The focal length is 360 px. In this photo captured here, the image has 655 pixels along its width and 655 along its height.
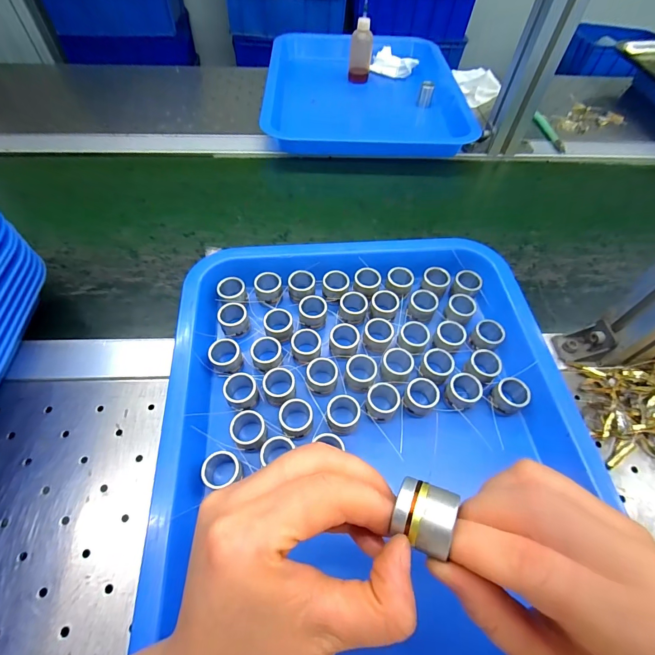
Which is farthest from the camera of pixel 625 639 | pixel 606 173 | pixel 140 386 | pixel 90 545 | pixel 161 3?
pixel 161 3

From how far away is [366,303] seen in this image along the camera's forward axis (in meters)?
0.33

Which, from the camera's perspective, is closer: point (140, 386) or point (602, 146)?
point (140, 386)

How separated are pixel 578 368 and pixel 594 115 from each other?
51.1cm

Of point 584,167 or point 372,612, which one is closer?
point 372,612

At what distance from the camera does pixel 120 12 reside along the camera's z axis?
129.2 cm

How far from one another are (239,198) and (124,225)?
13.5cm

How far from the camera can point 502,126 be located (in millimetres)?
486

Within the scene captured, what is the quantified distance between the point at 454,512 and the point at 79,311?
14.32 inches

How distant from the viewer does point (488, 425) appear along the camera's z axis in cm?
28.5

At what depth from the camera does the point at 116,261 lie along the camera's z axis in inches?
15.06

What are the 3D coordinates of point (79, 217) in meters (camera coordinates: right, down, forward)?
(-0.291, -0.129, 0.422)

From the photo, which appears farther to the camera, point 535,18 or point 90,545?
point 535,18

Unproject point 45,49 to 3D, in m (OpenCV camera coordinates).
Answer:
(-1.085, -1.069, 1.384)

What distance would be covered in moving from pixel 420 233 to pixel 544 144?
296 millimetres

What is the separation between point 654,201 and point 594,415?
0.39m

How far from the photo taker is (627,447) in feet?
0.93

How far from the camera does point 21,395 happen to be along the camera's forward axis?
11.41 inches

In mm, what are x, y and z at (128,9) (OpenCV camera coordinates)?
(-713, -1139, 1292)

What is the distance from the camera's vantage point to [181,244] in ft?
1.32

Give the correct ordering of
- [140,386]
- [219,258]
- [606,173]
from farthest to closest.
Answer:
[606,173] > [219,258] > [140,386]

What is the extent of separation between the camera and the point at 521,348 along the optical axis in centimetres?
30.6

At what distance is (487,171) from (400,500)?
0.52 m
